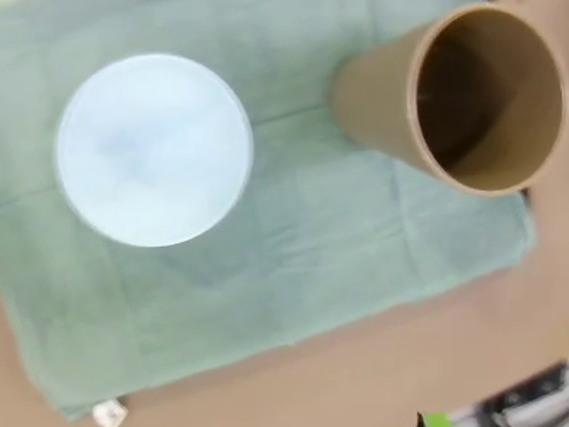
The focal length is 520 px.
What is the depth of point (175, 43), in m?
0.326
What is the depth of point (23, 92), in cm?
31.2
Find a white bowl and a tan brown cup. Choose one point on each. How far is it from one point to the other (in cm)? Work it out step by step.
White bowl: at (154, 138), depth ~ 30.7 cm
Tan brown cup: at (462, 99), depth ~ 30.1 cm
Gap in the image plane ~ 19.2 cm
Depth gap = 30.7 - 30.1 = 0.6 cm
Total distance = sqrt(gap in the image plane**2 + depth gap**2) = sqrt(19.2**2 + 0.6**2) = 19.2 cm
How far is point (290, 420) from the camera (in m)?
0.433
